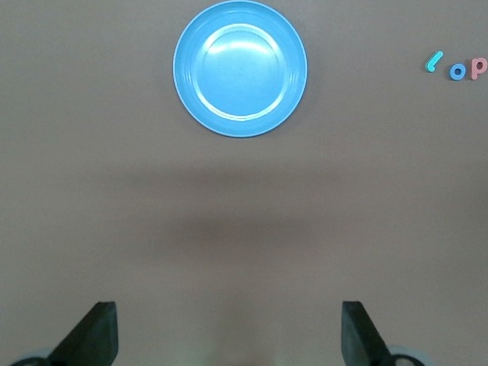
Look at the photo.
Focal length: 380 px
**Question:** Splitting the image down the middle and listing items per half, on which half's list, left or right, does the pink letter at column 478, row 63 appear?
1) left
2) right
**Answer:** 2) right

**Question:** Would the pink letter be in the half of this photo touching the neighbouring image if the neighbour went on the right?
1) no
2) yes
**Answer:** 2) yes

